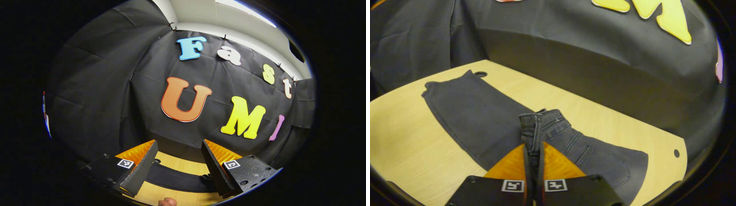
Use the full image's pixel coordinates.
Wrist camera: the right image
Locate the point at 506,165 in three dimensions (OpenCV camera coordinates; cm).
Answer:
(-3.8, 6.5, 9.8)

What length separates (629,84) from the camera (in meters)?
0.415

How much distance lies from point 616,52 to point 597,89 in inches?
7.11

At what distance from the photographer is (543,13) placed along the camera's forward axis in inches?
14.01

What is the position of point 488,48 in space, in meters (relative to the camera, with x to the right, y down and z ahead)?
(-0.324, -0.316, 0.551)

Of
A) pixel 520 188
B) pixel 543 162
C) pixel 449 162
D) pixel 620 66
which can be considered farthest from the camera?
pixel 620 66

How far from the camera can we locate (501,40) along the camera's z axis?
18.96 inches

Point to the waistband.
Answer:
(540,120)

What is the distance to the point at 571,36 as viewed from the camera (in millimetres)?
381

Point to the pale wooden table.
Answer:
(395, 136)

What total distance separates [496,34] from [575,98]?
474mm

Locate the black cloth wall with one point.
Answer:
(580, 64)

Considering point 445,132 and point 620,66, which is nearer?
point 445,132

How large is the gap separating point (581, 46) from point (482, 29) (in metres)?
0.496

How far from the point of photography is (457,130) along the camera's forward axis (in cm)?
22.5

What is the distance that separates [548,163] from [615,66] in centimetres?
40.7

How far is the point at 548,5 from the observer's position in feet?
1.088

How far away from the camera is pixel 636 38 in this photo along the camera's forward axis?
302 mm

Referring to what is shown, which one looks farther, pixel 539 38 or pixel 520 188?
pixel 539 38

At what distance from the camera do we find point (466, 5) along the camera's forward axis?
410 mm
